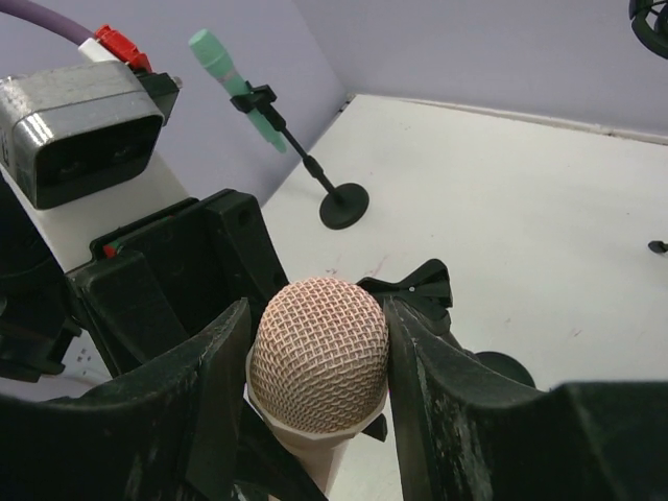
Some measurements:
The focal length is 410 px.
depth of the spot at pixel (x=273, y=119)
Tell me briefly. Estimated at 26.4 inches.
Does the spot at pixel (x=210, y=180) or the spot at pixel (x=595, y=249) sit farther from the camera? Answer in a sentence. The spot at pixel (x=210, y=180) is further.
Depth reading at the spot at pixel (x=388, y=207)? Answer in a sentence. It's roughly 31.2 inches from the lens.
